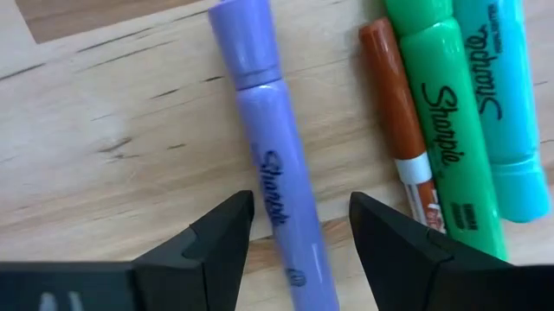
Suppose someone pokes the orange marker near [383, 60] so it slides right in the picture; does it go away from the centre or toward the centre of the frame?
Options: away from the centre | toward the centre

away from the centre

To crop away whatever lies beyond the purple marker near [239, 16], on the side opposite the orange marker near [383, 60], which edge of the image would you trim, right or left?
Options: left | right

left

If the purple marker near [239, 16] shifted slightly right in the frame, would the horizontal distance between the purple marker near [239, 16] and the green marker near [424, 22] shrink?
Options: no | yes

yes

